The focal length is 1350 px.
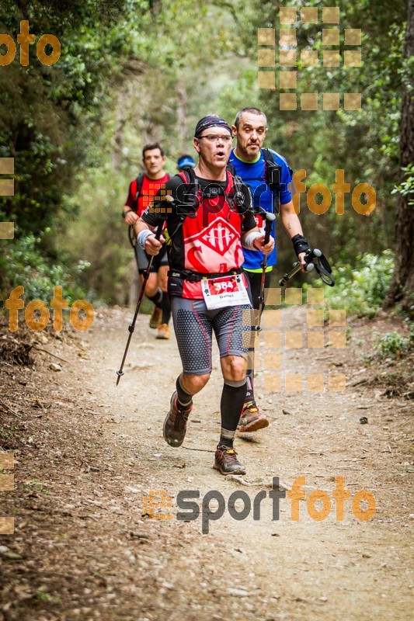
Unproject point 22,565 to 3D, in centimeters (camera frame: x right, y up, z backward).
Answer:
(-83, -115, -607)

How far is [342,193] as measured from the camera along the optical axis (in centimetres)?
3969

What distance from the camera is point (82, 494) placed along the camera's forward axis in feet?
27.3

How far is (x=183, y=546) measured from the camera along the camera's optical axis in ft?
24.0

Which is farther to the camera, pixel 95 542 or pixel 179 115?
pixel 179 115

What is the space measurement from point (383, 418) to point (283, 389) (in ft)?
10.9

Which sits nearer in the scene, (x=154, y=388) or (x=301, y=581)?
(x=301, y=581)

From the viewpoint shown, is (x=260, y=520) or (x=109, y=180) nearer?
(x=260, y=520)

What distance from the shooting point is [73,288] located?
86.4 feet

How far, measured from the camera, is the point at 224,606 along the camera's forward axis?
6.15m

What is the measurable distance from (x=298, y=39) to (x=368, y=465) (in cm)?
2128

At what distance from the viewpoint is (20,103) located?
17.3 metres

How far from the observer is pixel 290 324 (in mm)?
26422

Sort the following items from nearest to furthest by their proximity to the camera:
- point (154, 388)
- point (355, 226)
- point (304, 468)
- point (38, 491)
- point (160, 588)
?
point (160, 588), point (38, 491), point (304, 468), point (154, 388), point (355, 226)

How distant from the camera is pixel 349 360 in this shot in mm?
18187

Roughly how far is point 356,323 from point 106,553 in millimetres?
15182

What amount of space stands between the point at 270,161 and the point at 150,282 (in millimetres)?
7082

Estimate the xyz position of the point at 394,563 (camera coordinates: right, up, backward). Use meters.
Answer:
(1.05, -1.42, -7.57)

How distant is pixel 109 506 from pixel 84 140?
67.3 feet

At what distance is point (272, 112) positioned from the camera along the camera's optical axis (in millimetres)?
45406

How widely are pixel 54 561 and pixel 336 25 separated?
21.3m

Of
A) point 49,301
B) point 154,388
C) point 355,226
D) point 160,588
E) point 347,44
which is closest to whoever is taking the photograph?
point 160,588

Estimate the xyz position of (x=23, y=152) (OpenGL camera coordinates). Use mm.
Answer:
(-3126, 2695, -23047)
